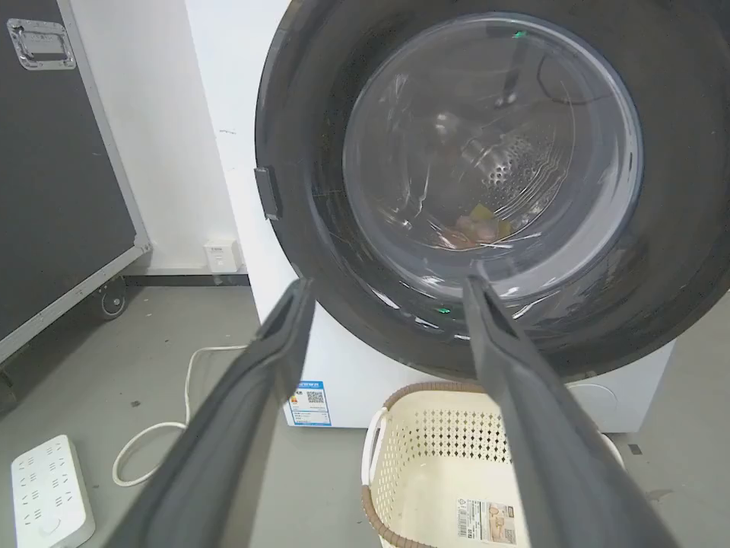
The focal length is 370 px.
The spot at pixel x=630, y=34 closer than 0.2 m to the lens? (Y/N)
N
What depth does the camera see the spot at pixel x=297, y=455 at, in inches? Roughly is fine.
approximately 27 in
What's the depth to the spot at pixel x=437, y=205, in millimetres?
approximately 490 mm
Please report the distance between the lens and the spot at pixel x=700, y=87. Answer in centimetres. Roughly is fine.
approximately 30 cm
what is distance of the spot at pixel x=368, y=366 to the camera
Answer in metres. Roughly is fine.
approximately 0.60 m
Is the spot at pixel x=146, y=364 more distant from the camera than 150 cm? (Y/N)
N
